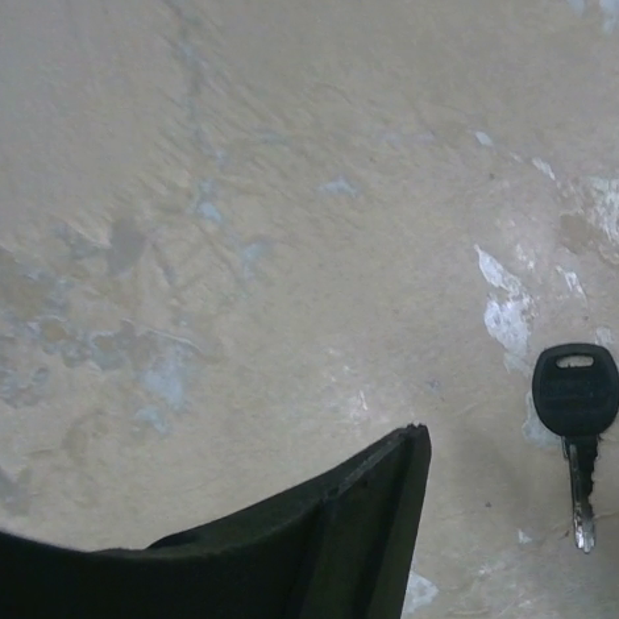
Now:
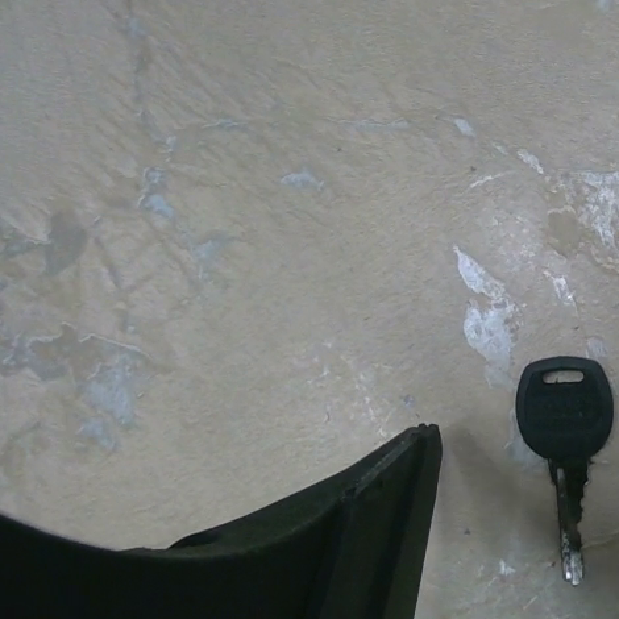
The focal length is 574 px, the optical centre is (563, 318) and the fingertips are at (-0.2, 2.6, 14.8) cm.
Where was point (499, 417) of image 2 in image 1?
[516, 399]
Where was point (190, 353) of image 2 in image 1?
[236, 345]
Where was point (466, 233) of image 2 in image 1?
[486, 234]
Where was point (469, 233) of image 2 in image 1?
[489, 234]
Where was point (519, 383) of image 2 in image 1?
[535, 368]
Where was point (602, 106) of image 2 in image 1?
[608, 118]
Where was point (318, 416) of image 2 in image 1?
[352, 401]
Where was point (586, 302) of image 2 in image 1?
[595, 294]
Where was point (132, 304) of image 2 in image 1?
[184, 301]
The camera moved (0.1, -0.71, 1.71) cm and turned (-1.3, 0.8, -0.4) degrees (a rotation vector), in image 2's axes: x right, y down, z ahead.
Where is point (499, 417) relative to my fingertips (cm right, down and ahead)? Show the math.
Same point in image 1: (516, 399)
Lens distortion: small
With the camera's turn undone = (516, 399) rotated by (1.3, -0.8, 0.4) degrees = (508, 385)
Shift in y = 385 - 417 = -32 px
Pixels from centre = 385 - 318 = 67 px
Depth = (focal length × move down - pixels from centre × move ahead) / shift = (574 × (-0.71) - 67 × 1.71) / (-32) = (-407.54 - 114.57) / (-32) = -522.11 / (-32) = 16.3 cm
Right of the camera = (x - centre x) × depth / focal length = (499 - 563) × 16.3 / 574 = -1.8 cm
Down from the camera = (y - centre y) × depth / focal length = (417 - 318) × 16.3 / 574 = 2.8 cm
Offset = (right, down, depth) - fingertips = (-1.8, 2.8, 16.3) - (-0.2, 2.6, 14.8) = (-1.6, 0.2, 1.5) cm
Between the fingers? maybe
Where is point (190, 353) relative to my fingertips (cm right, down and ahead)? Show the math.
Same point in image 1: (236, 345)
Lens distortion: small
With the camera's turn undone = (236, 345) rotated by (1.3, -0.8, 0.4) degrees = (225, 330)
Shift in x = 225 - 190 = 35 px
Pixels from centre = 225 - 563 = -338 px
Depth = (focal length × move right - pixels from centre × move ahead) / shift = (574 × 0.1 - (-338) × 1.71) / 35 = (57.4 - (-577.98)) / 35 = 635.38 / 35 = 18.2 cm
Right of the camera = (x - centre x) × depth / focal length = (190 - 563) × 18.2 / 574 = -11.8 cm
Down from the camera = (y - centre y) × depth / focal length = (353 - 318) × 18.2 / 574 = 1.1 cm
Offset = (right, down, depth) - fingertips = (-11.8, 1.1, 18.2) - (-0.2, 2.6, 14.8) = (-11.6, -1.5, 3.4) cm
Between the fingers? no
